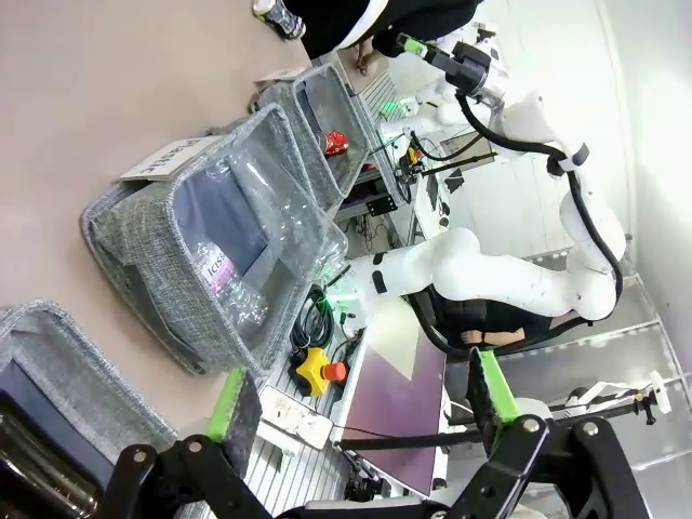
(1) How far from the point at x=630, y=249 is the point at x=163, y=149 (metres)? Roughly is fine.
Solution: 4.13
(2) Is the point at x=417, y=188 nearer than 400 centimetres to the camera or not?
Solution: Yep.
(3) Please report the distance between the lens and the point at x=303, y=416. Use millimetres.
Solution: 683
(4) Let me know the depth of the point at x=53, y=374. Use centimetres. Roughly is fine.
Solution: 25
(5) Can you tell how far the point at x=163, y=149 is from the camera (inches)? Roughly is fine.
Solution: 17
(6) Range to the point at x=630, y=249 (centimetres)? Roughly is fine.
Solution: 320
